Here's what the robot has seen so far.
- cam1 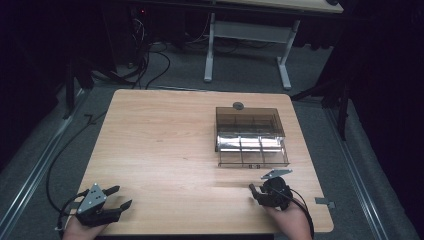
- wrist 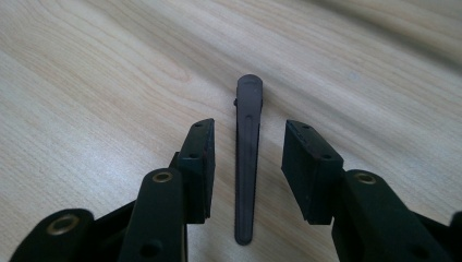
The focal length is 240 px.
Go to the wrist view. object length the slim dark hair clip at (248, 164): 7.9 centimetres
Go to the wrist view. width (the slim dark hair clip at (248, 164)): 1.0 centimetres
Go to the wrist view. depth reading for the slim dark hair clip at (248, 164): 11.2 centimetres
